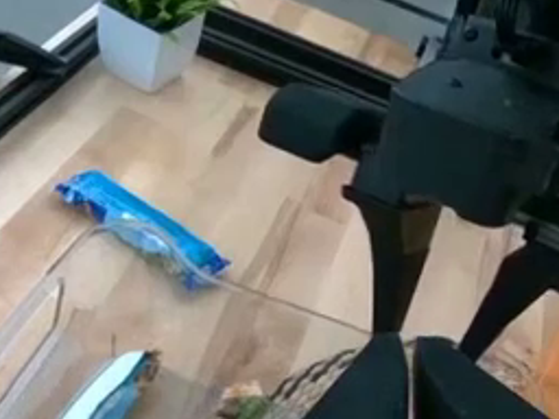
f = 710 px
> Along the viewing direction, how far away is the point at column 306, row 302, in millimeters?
510 mm
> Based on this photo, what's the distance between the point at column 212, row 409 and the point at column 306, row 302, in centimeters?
11.3 cm
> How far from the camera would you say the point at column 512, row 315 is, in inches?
10.4 in
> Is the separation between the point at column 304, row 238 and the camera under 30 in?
yes
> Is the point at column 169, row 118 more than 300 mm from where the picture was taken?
yes
